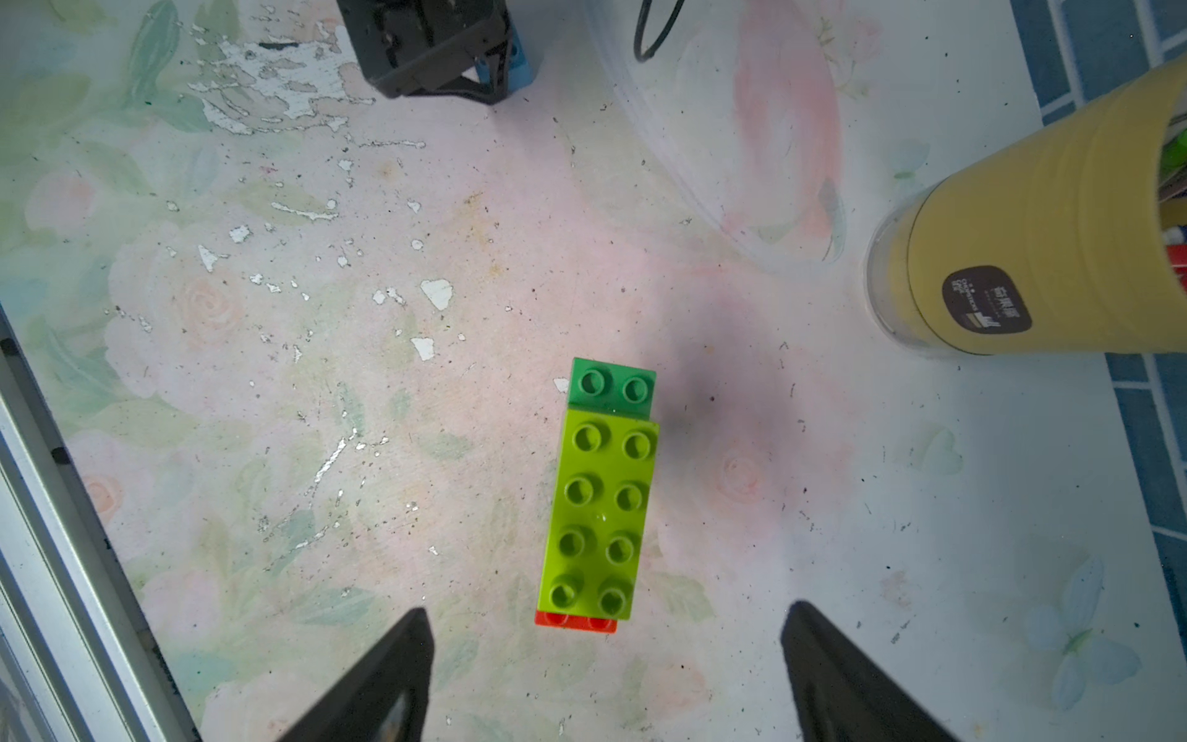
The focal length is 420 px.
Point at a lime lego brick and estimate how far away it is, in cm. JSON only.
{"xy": [608, 444], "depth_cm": 15.3}
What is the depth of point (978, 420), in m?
0.33
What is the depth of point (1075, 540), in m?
0.34
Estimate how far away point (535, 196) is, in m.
0.29
